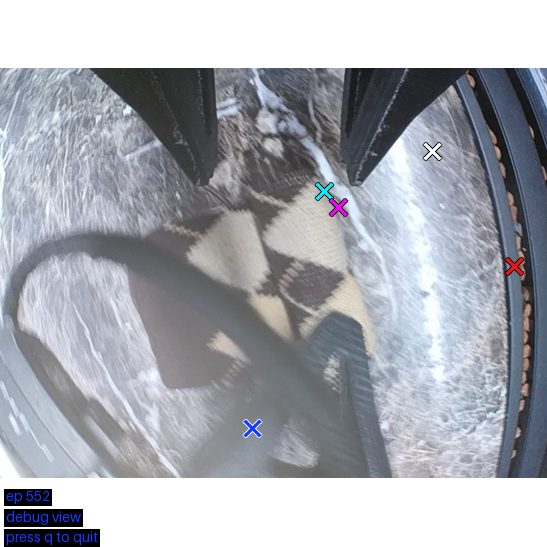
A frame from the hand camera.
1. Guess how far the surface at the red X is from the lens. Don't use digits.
eleven centimetres
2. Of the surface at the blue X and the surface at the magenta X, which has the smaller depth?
the surface at the blue X
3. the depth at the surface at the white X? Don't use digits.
twelve centimetres
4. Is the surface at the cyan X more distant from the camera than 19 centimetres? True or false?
false
